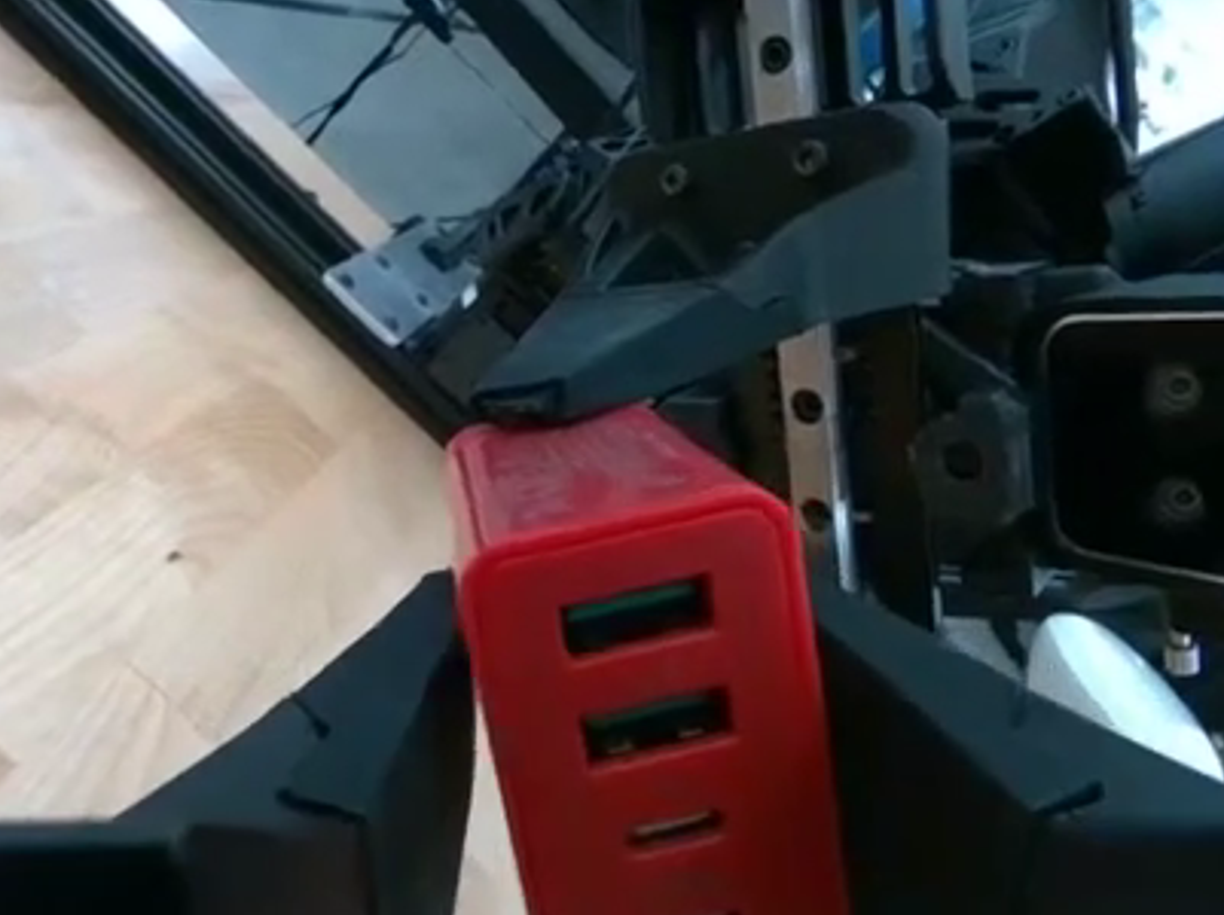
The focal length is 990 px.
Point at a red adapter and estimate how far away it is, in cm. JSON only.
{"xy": [630, 556], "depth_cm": 7.7}
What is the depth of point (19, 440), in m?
0.308
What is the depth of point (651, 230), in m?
0.168
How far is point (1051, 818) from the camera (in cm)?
5.8
